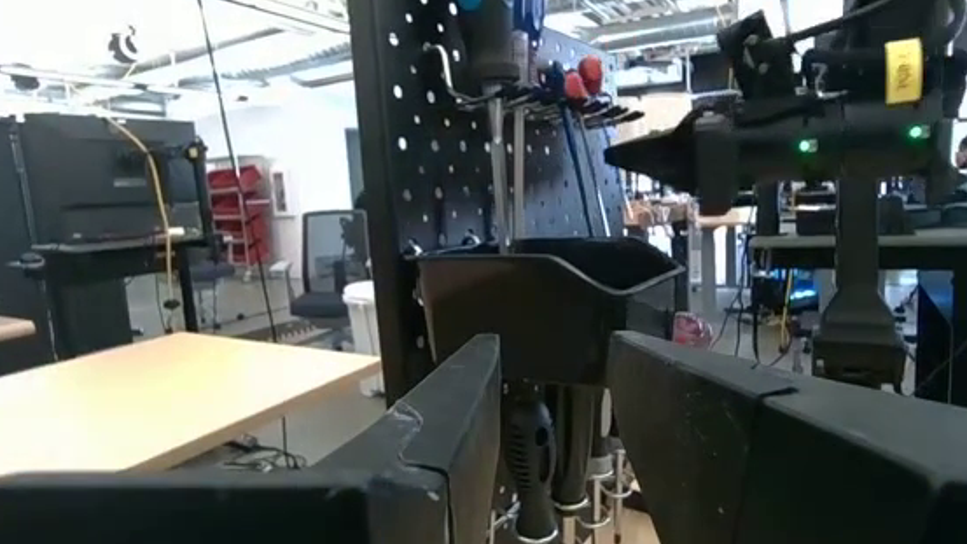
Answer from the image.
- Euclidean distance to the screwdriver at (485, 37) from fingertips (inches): 9.2
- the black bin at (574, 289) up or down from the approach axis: down
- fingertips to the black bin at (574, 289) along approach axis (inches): 4.3
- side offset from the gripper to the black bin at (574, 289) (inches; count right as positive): 0.6
